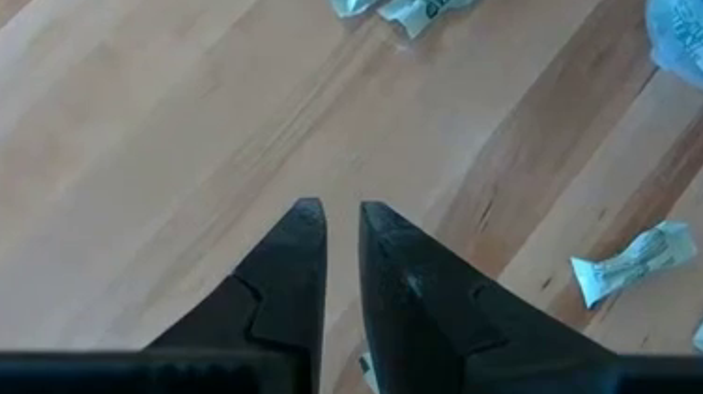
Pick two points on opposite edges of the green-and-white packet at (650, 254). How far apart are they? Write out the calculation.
True size: about 5.6 cm
Endpoints: (579, 283), (691, 239)
Apparent size = sqrt((691 - 579)^2 + (283 - 239)^2) = 120 px
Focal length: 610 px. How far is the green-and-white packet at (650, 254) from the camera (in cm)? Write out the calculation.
Depth = focal length * true size / apparent size = 610 * 5.6 / 120 = 28.5 cm
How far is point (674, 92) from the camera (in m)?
0.306
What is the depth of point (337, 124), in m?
0.301
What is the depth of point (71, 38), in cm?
31.1
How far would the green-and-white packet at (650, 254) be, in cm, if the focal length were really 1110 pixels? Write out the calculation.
Depth = focal length * true size / apparent size = 1110 * 5.6 / 120 = 51.8 cm
